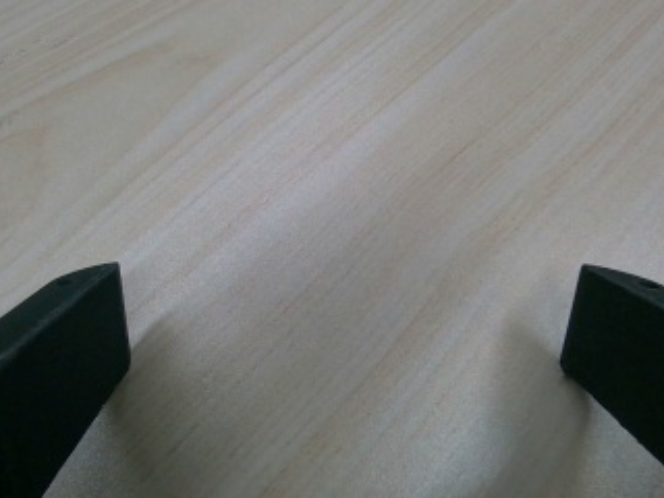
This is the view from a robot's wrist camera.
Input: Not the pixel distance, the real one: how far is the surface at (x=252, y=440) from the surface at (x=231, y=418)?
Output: about 0.6 cm
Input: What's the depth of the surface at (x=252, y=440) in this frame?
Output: about 9.0 cm
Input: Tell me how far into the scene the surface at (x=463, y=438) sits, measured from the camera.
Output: about 9.3 cm
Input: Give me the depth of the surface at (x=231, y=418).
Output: about 9.2 cm
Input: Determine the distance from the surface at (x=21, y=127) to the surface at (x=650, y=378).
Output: about 15.6 cm
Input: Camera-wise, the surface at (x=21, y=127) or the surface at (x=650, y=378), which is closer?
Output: the surface at (x=650, y=378)
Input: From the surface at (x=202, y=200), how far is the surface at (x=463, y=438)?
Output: about 8.2 cm
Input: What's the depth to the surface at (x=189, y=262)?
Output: about 10.7 cm
